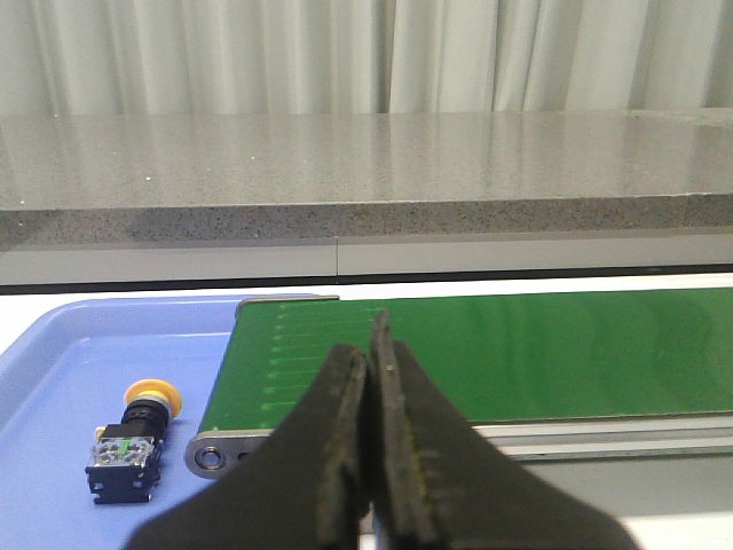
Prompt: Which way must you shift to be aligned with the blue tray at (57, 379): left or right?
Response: Left.

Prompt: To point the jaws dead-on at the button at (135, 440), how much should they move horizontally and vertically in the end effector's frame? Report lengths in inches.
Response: Left 5.3 in and down 6.0 in.

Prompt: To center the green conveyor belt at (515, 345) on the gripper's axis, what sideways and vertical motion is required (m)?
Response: Right 0.100 m and down 0.114 m.

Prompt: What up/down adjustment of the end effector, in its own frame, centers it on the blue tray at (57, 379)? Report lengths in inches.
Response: Down 7.0 in.

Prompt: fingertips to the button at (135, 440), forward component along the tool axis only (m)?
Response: 0.183 m.

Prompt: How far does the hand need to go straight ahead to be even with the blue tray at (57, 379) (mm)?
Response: 290 mm.

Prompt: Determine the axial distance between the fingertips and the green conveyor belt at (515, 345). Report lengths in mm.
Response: 225 mm.

